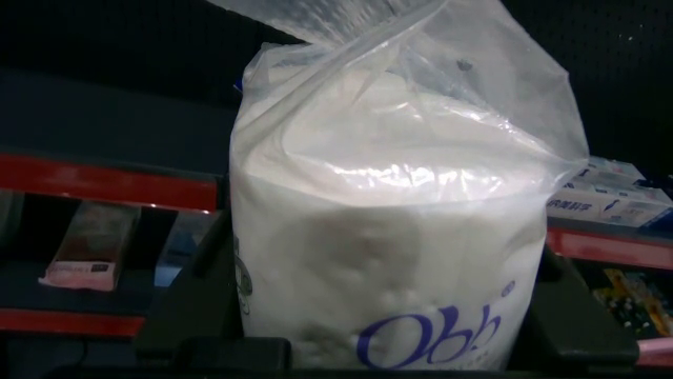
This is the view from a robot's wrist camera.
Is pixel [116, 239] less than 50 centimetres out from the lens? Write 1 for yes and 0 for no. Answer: 0
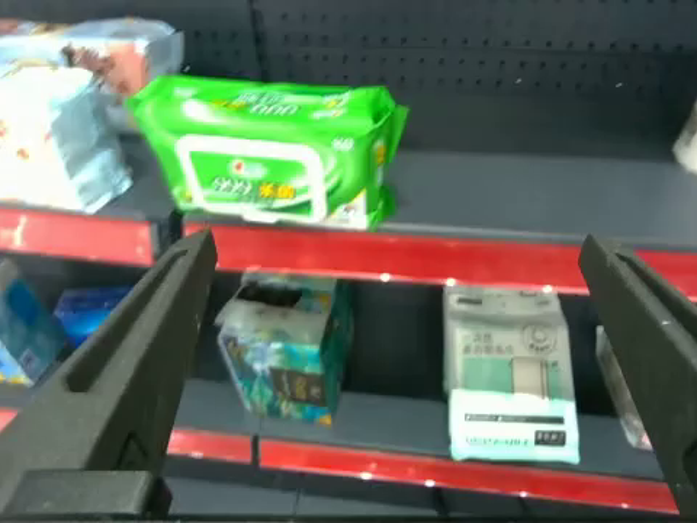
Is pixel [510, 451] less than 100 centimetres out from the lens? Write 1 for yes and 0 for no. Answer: 1
